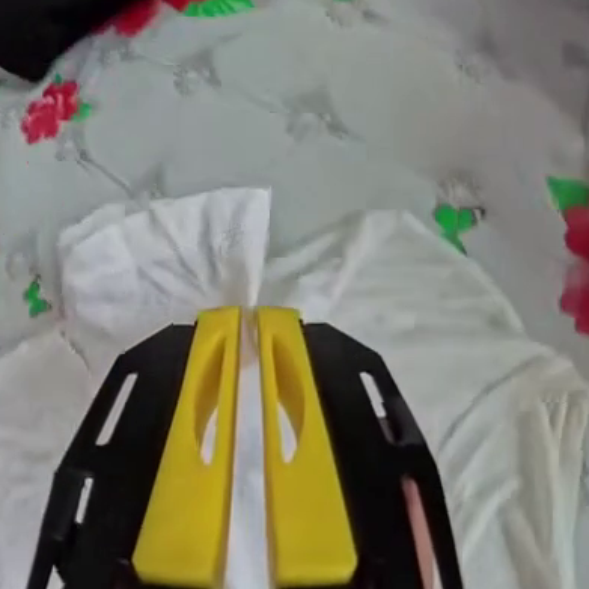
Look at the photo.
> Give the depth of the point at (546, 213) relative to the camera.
Maybe 268mm.
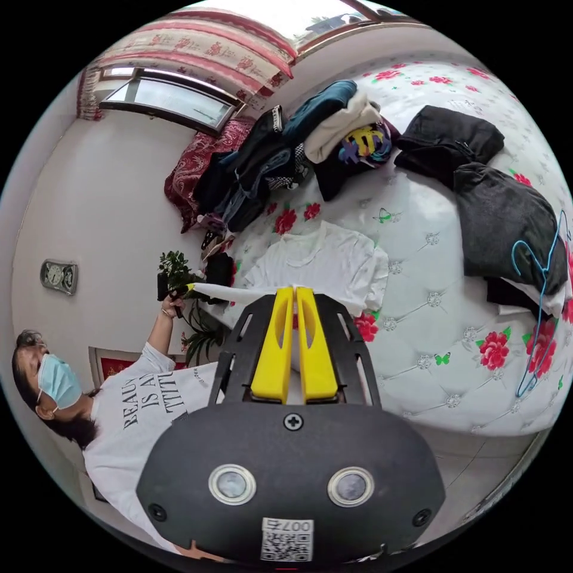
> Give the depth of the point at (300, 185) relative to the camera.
Maybe 725mm.
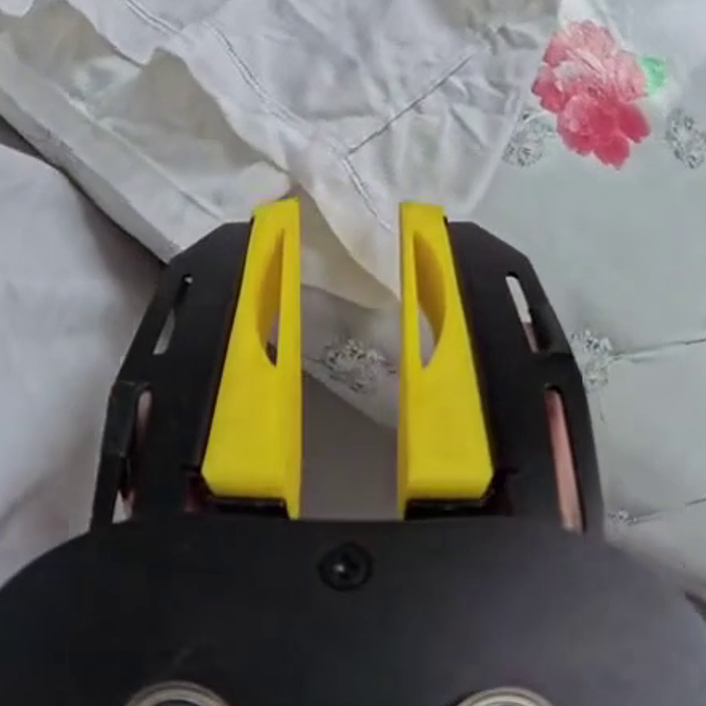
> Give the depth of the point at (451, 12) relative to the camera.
Maybe 185mm.
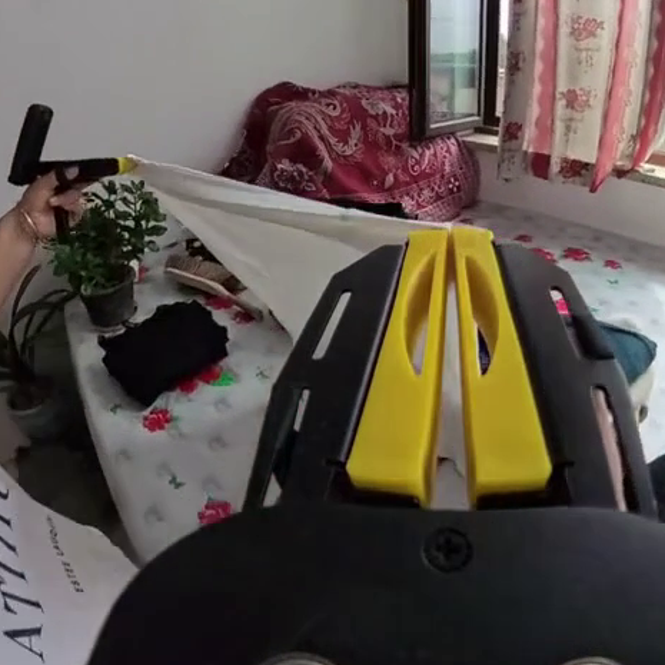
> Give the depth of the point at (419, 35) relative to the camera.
Maybe 1454mm.
